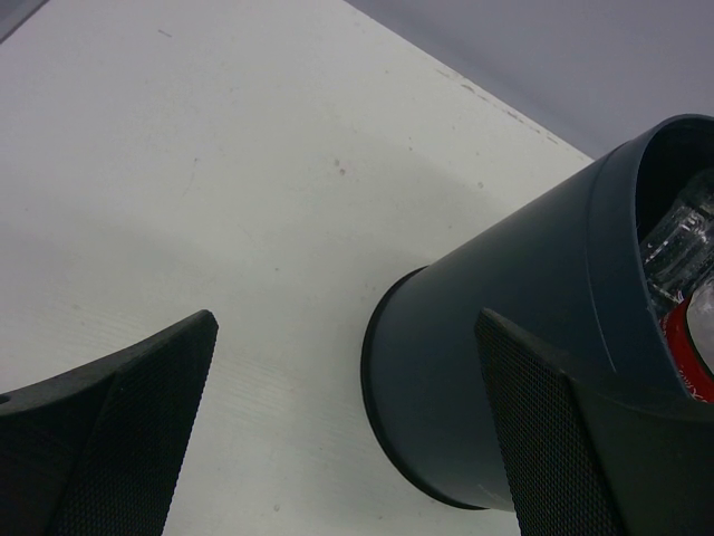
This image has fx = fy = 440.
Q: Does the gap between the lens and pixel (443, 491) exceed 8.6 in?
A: Yes.
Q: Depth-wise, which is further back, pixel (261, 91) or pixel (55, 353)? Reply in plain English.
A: Pixel (261, 91) is more distant.
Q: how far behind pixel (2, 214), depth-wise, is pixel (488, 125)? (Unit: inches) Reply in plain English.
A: 10.0 in behind.
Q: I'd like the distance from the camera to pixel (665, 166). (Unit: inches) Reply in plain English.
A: That's 10.8 in.
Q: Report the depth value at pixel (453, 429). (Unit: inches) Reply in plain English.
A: Estimated at 10.9 in.
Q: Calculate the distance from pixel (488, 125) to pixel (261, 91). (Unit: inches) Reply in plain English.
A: I get 11.7 in.
